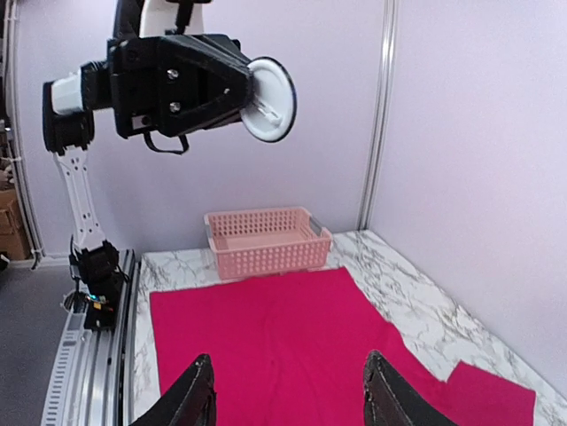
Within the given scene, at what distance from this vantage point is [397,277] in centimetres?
72.7

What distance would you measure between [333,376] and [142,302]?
40.8 cm

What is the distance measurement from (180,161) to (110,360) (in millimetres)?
501

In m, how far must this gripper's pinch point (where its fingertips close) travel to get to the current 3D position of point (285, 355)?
0.43

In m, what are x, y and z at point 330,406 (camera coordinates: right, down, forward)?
(0.068, 0.295, 0.390)

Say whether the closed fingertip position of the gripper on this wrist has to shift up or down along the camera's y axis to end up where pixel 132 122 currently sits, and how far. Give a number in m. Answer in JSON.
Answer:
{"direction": "up", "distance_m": 0.111}

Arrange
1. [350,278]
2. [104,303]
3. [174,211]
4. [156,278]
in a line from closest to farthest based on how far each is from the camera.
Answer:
1. [104,303]
2. [156,278]
3. [350,278]
4. [174,211]

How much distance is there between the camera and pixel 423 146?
2.383ft

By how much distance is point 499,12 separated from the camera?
1.409ft

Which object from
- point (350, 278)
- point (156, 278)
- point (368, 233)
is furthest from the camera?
point (368, 233)

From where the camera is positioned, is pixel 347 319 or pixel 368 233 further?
pixel 368 233

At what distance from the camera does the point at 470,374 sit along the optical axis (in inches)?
16.79

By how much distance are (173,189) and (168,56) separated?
0.65 m

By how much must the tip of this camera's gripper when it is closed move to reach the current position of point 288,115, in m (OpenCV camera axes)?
(0.001, -0.099, 0.049)

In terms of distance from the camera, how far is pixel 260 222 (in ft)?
2.83

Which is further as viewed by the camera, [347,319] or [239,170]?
[239,170]

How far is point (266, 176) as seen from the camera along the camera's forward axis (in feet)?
2.75

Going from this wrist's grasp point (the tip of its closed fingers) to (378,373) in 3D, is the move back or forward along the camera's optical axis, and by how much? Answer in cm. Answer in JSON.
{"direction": "back", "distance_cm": 1.7}

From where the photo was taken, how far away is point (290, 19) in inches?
26.67

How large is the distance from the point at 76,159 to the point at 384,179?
2.673 feet

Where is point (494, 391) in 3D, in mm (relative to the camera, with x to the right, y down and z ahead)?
(373, 320, 381)

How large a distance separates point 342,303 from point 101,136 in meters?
0.70

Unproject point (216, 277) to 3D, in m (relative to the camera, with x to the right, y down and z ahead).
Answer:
(-0.159, 0.153, 0.684)

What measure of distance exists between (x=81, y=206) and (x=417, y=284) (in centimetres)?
76.9

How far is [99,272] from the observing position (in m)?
0.52

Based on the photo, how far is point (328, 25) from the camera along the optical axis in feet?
2.33

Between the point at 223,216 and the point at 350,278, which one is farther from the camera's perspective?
the point at 223,216
